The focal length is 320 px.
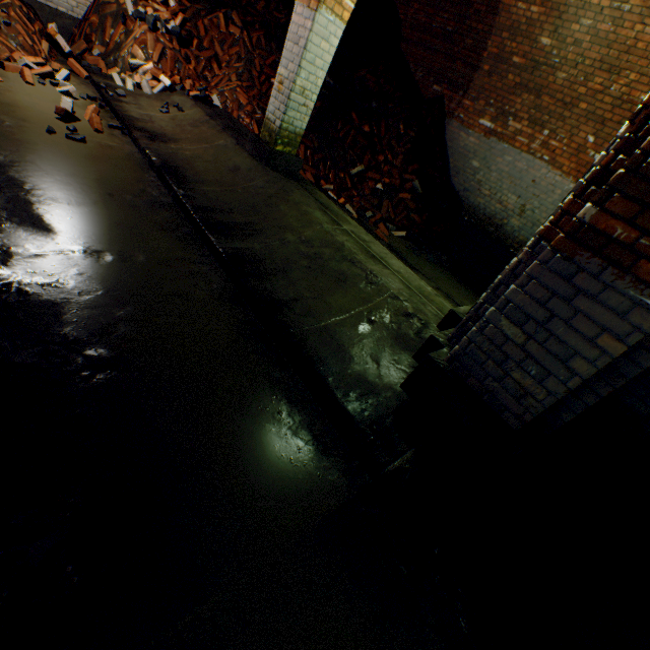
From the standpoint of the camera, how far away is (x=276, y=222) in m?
3.88

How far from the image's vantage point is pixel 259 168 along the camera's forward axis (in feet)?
15.0

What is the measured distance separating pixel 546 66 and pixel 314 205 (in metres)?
5.66

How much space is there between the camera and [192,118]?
5.42 meters

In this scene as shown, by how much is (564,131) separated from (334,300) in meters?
6.36

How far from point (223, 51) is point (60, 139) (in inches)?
194

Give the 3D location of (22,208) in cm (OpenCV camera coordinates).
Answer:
(-242, -93, 260)

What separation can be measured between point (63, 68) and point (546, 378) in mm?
7980

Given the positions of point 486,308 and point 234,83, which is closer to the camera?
point 486,308

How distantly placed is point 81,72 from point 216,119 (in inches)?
98.2

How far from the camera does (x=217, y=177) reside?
4367mm

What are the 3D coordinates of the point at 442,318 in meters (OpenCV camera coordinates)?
(1.20, -0.07, 3.33)

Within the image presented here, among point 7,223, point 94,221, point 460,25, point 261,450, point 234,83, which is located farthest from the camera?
point 460,25

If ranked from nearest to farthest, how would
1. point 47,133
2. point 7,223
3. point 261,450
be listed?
point 261,450, point 7,223, point 47,133

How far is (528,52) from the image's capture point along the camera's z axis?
6207 mm

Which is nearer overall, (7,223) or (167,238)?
(7,223)

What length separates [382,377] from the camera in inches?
105

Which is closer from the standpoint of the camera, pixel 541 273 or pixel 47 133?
pixel 541 273

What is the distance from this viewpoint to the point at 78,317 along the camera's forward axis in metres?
2.08

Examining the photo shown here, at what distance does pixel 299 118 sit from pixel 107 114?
2957mm

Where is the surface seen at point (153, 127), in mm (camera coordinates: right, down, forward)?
(-2588, -2987, 4914)

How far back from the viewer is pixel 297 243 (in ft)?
12.1

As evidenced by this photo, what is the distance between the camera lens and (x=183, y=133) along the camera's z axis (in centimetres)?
506
